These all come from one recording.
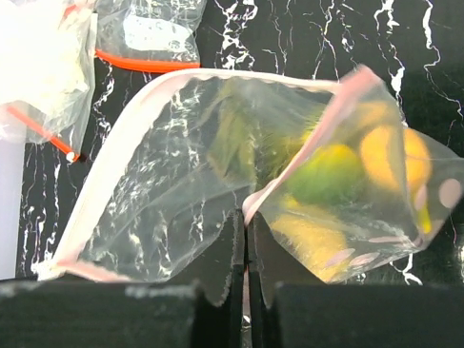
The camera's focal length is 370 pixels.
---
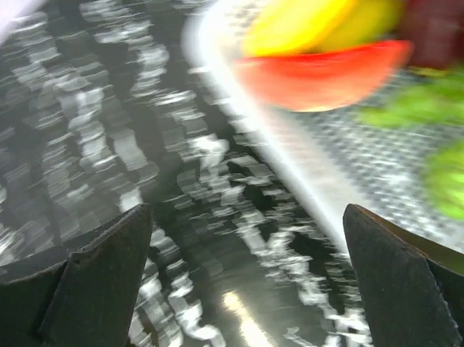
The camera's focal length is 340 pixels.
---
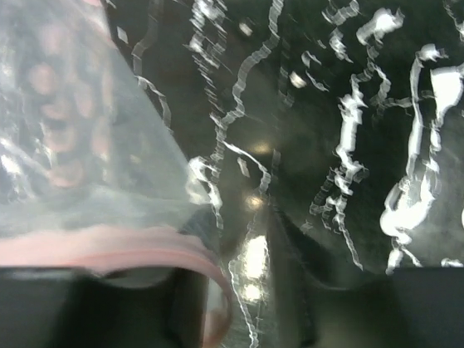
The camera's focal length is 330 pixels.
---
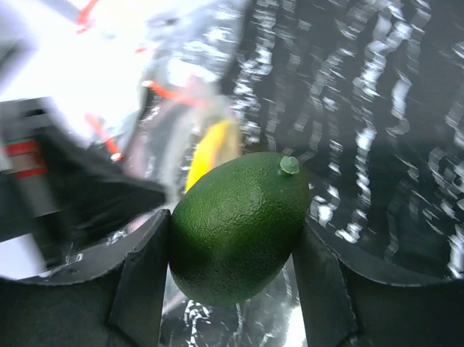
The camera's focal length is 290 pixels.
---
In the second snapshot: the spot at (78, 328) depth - 89 mm
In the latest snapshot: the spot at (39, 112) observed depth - 178 mm
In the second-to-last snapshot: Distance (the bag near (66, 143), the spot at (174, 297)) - 264 mm
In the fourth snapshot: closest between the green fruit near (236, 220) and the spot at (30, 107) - the green fruit near (236, 220)
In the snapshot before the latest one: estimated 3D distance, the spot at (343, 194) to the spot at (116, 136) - 176 mm
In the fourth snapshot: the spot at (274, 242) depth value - 115 mm
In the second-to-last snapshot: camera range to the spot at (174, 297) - 61 mm
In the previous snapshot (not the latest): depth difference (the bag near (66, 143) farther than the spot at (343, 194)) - 93 mm
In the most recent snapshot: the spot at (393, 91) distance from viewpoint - 379 mm
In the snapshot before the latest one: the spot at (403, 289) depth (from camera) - 32 mm
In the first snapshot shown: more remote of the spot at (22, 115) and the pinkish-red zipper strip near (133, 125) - the spot at (22, 115)
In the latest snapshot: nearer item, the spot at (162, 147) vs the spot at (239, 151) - the spot at (239, 151)
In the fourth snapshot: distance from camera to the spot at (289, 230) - 117 mm
